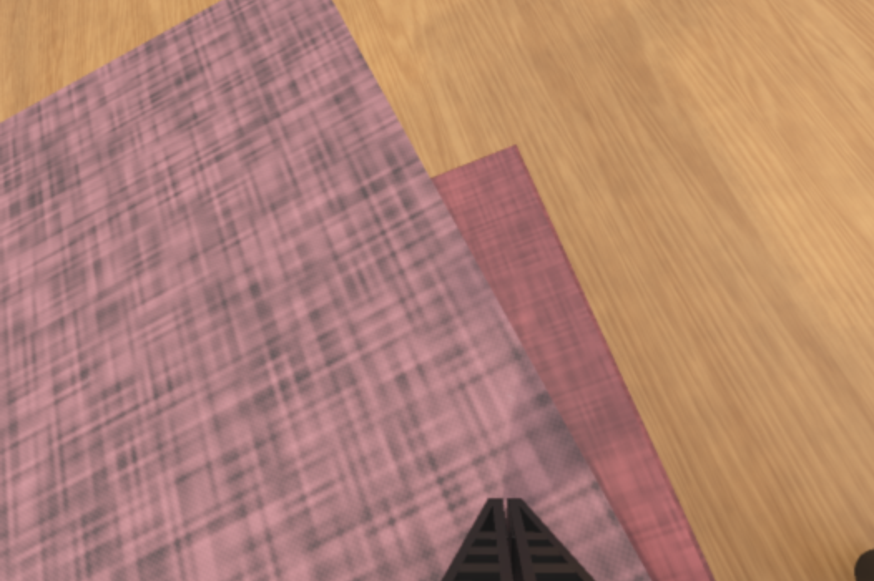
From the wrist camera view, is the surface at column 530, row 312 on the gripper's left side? No.
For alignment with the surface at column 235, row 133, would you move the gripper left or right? left
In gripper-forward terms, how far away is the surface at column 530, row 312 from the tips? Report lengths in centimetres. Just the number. 4.1
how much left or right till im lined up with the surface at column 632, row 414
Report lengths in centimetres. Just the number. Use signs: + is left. -4.5
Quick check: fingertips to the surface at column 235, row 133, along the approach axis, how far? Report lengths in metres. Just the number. 0.105
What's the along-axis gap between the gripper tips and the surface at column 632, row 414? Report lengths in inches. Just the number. 0.8
